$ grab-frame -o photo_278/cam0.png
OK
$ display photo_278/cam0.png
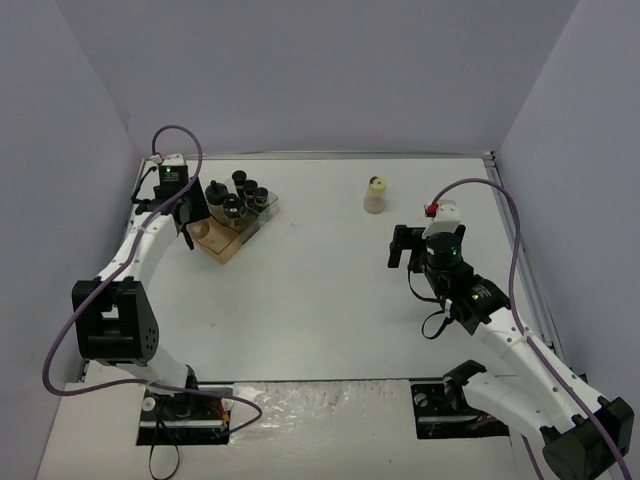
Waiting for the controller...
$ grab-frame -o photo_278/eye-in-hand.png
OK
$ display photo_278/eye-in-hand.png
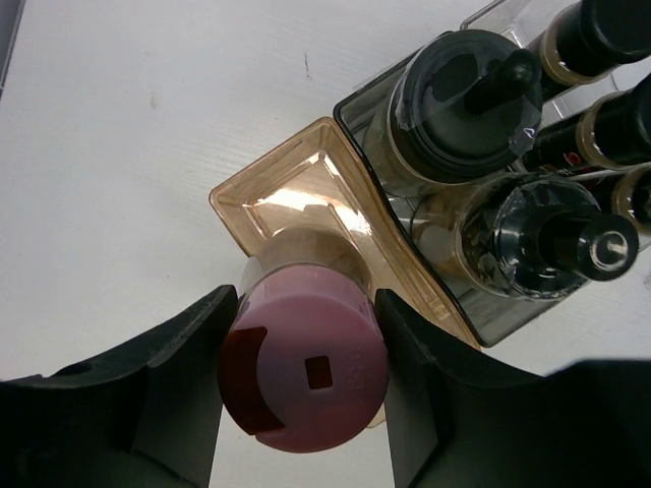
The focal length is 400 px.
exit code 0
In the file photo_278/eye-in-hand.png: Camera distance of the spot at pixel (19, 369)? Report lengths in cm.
The camera is separated from the spot at pixel (19, 369) by 28.1 cm.
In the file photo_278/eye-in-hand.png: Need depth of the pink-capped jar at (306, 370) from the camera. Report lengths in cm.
The depth of the pink-capped jar at (306, 370) is 10.6 cm.
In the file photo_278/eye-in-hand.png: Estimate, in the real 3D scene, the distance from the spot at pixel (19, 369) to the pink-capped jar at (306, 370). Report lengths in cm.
Going straight from the spot at pixel (19, 369) to the pink-capped jar at (306, 370) covers 28.0 cm.
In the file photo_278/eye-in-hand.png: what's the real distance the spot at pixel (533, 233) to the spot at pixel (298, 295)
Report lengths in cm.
The spot at pixel (533, 233) and the spot at pixel (298, 295) are 11.2 cm apart.
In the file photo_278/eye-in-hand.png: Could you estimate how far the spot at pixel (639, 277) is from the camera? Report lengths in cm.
The range from the camera to the spot at pixel (639, 277) is 28.8 cm.
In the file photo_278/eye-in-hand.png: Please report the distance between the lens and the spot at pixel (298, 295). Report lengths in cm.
The spot at pixel (298, 295) is at a depth of 10.5 cm.
